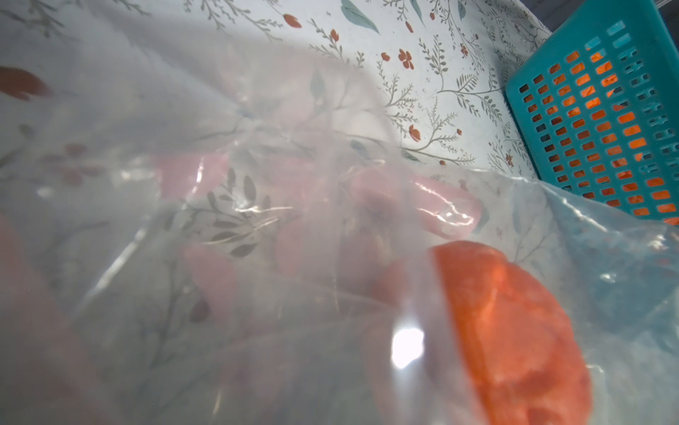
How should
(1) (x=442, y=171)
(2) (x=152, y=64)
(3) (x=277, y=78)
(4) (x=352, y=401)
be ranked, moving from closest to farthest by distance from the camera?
(4) (x=352, y=401) → (2) (x=152, y=64) → (3) (x=277, y=78) → (1) (x=442, y=171)

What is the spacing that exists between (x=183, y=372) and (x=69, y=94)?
89mm

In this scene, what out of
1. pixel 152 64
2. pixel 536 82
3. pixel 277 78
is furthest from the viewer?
pixel 536 82

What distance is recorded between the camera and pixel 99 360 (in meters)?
0.065

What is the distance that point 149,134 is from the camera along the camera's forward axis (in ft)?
0.275

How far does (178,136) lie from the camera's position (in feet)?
0.291

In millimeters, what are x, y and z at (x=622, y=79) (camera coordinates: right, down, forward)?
(225, -98, 189)

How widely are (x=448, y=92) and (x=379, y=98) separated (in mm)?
87

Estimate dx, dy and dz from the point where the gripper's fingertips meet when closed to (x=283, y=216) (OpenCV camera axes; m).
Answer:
(-0.024, -0.048, 0.006)

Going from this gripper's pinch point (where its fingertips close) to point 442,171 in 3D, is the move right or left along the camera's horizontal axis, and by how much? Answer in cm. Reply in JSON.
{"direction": "right", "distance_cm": 7.4}

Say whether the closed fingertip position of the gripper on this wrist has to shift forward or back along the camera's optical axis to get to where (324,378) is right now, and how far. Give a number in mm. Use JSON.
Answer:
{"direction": "back", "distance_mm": 23}

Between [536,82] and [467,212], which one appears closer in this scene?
[467,212]

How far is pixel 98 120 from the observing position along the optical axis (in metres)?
0.078

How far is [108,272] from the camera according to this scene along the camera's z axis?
2.77 inches

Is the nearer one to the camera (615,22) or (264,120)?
(264,120)

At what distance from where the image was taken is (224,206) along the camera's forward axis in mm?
91

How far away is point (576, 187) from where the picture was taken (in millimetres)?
233

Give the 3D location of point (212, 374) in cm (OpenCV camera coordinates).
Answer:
(-4.1, 4.8, 7.6)

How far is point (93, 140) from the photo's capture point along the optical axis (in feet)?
0.249

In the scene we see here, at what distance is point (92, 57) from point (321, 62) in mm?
97

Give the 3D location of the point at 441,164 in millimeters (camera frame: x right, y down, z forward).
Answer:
(74, -33, 174)

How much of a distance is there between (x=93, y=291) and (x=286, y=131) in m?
0.086

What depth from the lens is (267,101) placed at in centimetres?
11.2

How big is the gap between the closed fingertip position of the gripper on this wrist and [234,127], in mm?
95

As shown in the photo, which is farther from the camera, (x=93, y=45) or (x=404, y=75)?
(x=404, y=75)

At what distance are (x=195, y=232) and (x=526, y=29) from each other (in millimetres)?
559

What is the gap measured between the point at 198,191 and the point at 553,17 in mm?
778
